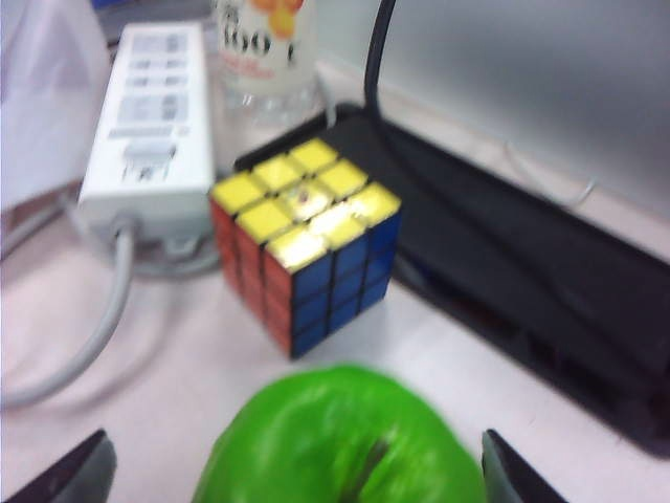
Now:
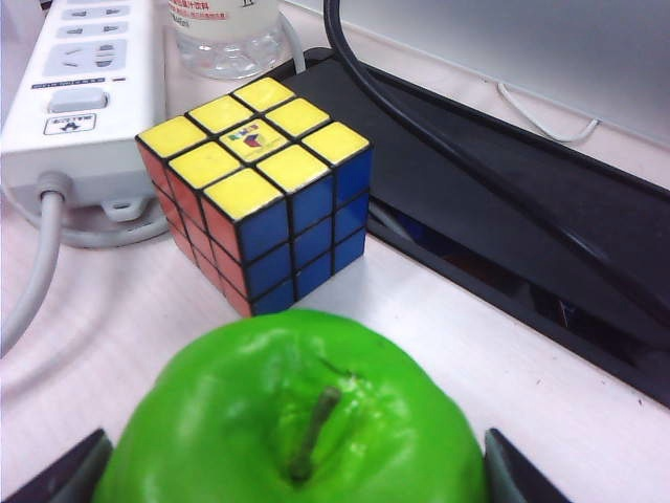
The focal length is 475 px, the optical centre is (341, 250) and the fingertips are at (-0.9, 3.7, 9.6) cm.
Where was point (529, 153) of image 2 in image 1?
[531, 212]
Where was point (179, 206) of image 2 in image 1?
[237, 254]
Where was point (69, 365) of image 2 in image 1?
[131, 385]
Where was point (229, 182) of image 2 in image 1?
[286, 239]
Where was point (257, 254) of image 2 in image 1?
[303, 299]
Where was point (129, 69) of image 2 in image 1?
[191, 122]
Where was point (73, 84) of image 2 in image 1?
[145, 134]
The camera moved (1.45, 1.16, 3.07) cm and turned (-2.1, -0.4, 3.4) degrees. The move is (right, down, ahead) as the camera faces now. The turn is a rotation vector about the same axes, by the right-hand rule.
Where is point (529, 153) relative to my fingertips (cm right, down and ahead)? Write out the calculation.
Same point in image 1: (531, 212)
Lens distortion: small
Without the rotation = (531, 212) rotated by (2.1, 0.4, -3.4) degrees = (533, 183)
Parallax in y = 183 - 153 = 30 px
Pixels from centre = 183 - 250 = -67 px
Depth = (focal length * move down - pixels from centre * move ahead) / parallax = (475 * 1.16 - (-67) * 3.07) / 30 = (551 - (-205.69)) / 30 = 756.69 / 30 = 25.2 cm
Right of the camera = (x - centre x) * depth / focal length = (529 - 341) * 25.2 / 475 = 10.0 cm
Down from the camera = (y - centre y) * depth / focal length = (153 - 250) * 25.2 / 475 = -5.1 cm
Offset = (right, down, depth) - fingertips = (10.0, -5.1, 25.2) - (-0.9, 3.7, 9.6) = (10.9, -8.8, 15.6) cm
Would closing now pinch that exact spot? no
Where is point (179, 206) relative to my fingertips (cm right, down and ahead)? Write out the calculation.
Same point in image 1: (237, 254)
Lens distortion: small
Without the rotation = (237, 254) rotated by (2.1, 0.4, -3.4) degrees = (240, 243)
Parallax in x = 240 - 179 = 61 px
Pixels from centre = 240 - 341 = -101 px
Depth = (focal length * move right - pixels from centre * move ahead) / parallax = (475 * 1.45 - (-101) * 3.07) / 61 = (688.75 - (-310.07)) / 61 = 998.82 / 61 = 16.4 cm
Right of the camera = (x - centre x) * depth / focal length = (179 - 341) * 16.4 / 475 = -5.6 cm
Down from the camera = (y - centre y) * depth / focal length = (206 - 250) * 16.4 / 475 = -1.5 cm
Offset = (right, down, depth) - fingertips = (-5.6, -1.5, 16.4) - (-0.9, 3.7, 9.6) = (-4.7, -5.2, 6.8) cm
Would closing now pinch that exact spot? no
